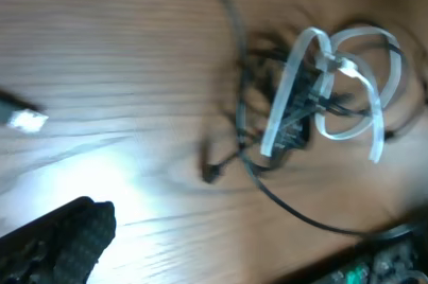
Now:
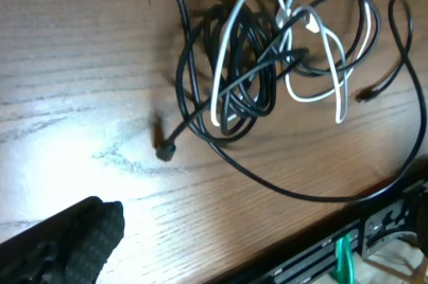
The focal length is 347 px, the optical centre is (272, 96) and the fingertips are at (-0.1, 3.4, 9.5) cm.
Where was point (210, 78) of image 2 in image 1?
[259, 109]
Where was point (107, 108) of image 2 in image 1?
[165, 131]
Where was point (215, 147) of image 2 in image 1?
[252, 174]
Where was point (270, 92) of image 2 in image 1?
[306, 127]
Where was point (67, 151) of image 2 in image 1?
[125, 166]
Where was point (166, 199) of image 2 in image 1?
[200, 220]
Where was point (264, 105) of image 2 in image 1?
[303, 139]
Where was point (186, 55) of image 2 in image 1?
[240, 88]
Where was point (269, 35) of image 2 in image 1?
[311, 76]
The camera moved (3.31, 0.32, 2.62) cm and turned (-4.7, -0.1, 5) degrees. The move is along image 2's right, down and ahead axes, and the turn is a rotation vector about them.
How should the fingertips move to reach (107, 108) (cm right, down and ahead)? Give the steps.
Match in image 1: (165, 131)
Lens distortion: small
With the camera's turn undone = (165, 131) rotated by (4.7, 0.1, -5) degrees = (168, 112)
Disparity in x = 168 − 107 = 61 px
Pixels from centre = 168 − 272 = -104 px
Depth = (focal length × move right − pixels from centre × move ahead) ÷ disparity = (347 × 3.31 − (-104) × 2.62) ÷ 61 = (1148.57 − (-272.48)) ÷ 61 = 1421.05 ÷ 61 = 23.3 cm
Right of the camera = (x − centre x) × depth ÷ focal length = (107 − 272) × 23.3 ÷ 347 = -11.1 cm
Down from the camera = (y − centre y) × depth ÷ focal length = (108 − 96) × 23.3 ÷ 347 = 0.8 cm
From the fingertips = (right, down, depth) − fingertips = (-11.1, 0.8, 23.3) − (-0.1, 3.4, 9.5) = (-11.0, -2.6, 13.8) cm
Would the fingertips close on that exact spot? no
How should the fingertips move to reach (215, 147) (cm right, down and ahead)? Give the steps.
Match in image 1: (252, 174)
Lens distortion: small
With the camera's turn undone = (252, 174) rotated by (4.7, 0.1, -5) degrees = (258, 146)
Disparity in x = 258 − 215 = 43 px
Pixels from centre = 258 − 272 = -14 px
Depth = (focal length × move right − pixels from centre × move ahead) ÷ disparity = (347 × 3.31 − (-14) × 2.62) ÷ 43 = (1148.57 − (-36.68)) ÷ 43 = 1185.25 ÷ 43 = 27.6 cm
Right of the camera = (x − centre x) × depth ÷ focal length = (215 − 272) × 27.6 ÷ 347 = -4.5 cm
Down from the camera = (y − centre y) × depth ÷ focal length = (147 − 96) × 27.6 ÷ 347 = 4.1 cm
From the fingertips = (right, down, depth) − fingertips = (-4.5, 4.1, 27.6) − (-0.1, 3.4, 9.5) = (-4.4, 0.7, 18.1) cm
Would the fingertips close on that exact spot? no
